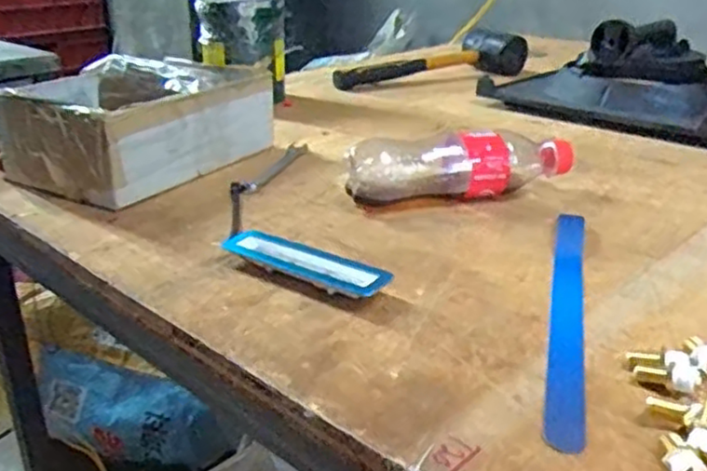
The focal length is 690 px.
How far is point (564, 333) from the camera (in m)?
0.398
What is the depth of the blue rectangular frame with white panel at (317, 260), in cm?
44.3
